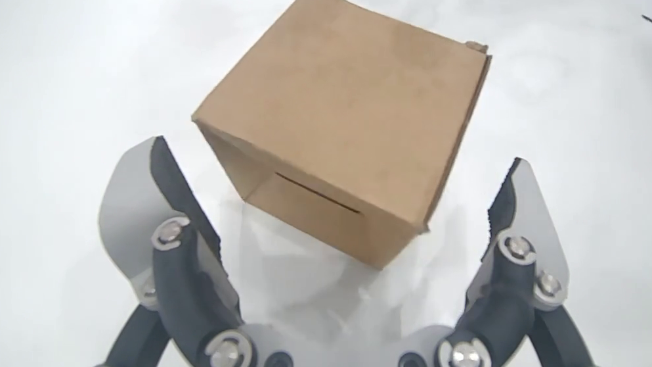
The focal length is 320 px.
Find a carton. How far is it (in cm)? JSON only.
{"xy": [348, 134], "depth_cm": 9.6}
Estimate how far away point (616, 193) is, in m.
0.187
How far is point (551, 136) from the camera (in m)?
0.205
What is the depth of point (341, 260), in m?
0.155
